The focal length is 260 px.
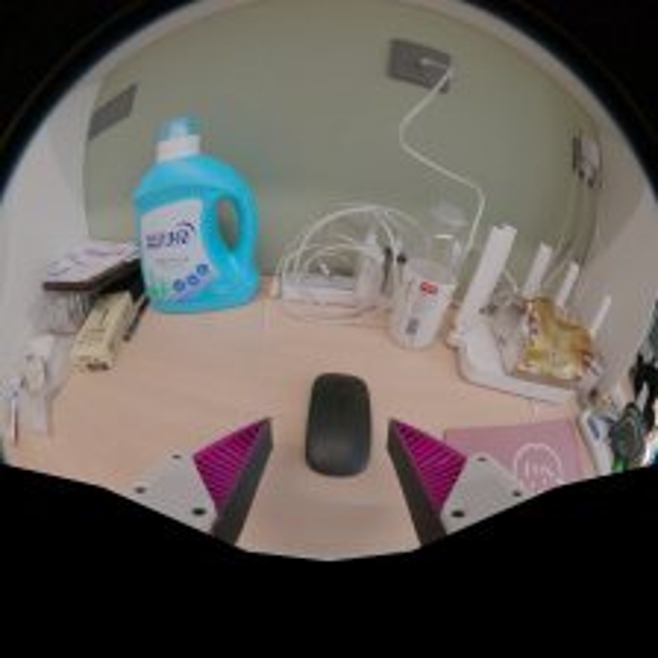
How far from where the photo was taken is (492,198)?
308mm

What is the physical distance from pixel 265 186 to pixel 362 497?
0.410 meters

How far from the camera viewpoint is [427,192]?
32.3 cm

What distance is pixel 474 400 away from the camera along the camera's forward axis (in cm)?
26.9

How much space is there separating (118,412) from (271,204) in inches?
14.05

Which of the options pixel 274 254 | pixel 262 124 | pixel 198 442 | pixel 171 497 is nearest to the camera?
pixel 171 497

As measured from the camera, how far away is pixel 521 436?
0.225m

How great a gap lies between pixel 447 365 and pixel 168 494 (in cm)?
32.9

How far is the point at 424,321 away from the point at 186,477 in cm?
28.1

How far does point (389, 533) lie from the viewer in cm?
15.5

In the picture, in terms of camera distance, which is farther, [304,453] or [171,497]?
[304,453]

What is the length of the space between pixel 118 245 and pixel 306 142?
0.423 meters

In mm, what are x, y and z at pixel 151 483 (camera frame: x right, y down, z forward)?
(-69, 60, 66)

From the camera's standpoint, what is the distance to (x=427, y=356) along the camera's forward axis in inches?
12.69

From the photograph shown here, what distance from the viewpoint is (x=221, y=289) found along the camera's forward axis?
33.1cm

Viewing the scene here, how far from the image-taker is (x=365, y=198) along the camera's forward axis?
0.342 m

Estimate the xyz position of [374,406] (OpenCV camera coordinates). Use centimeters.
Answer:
(4.7, 8.2, 25.8)

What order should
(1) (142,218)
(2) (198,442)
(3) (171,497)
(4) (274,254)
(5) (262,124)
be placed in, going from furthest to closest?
(4) (274,254) → (5) (262,124) → (1) (142,218) → (2) (198,442) → (3) (171,497)

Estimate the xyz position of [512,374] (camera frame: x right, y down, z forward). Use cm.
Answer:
(22.6, 5.7, 25.3)

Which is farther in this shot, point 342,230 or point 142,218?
point 342,230

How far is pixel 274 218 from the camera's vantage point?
1.220ft

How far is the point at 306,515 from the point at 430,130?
470mm

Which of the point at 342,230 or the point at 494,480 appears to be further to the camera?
the point at 342,230
